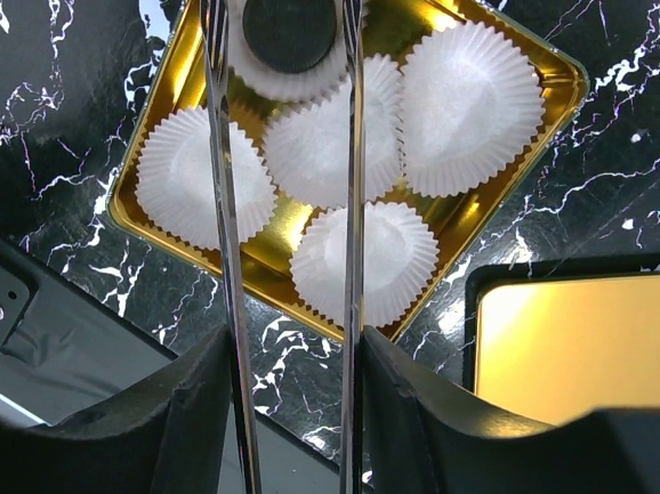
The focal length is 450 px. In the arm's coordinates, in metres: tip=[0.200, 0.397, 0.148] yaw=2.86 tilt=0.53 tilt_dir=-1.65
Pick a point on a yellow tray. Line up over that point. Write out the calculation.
Yellow tray: at (400, 21)
Where the gripper would land: (317, 246)
Offset right in the picture: about 0.039 m
Offset up in the picture: about 0.113 m
Picture right, in the arm's axes = (cos(yaw), sin(yaw)) = (cos(2.86), sin(2.86)) = (-0.961, 0.278)
Picture up, in the arm's axes = (-sin(yaw), cos(yaw)) = (-0.278, -0.961)
Move = offset right * picture right + offset up * picture up = 0.039 * (-0.961, 0.278) + 0.113 * (-0.278, -0.961) = (-0.069, -0.098) m
New position = tip + move = (0.200, 0.397) + (-0.069, -0.098) = (0.131, 0.299) m
Distance to move = sqrt((-0.069)^2 + (-0.098)^2) = 0.120 m
Lined up already (within 0.02 m)? 0.120 >= 0.02, so no
